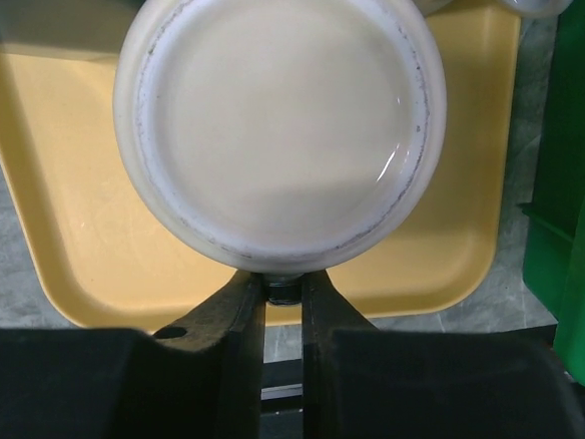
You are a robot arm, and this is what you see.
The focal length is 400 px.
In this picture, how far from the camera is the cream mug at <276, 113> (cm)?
9.5 centimetres
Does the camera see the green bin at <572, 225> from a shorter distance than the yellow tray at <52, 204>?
yes
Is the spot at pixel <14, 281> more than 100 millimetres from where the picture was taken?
yes
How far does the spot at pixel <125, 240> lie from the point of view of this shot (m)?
0.197 metres
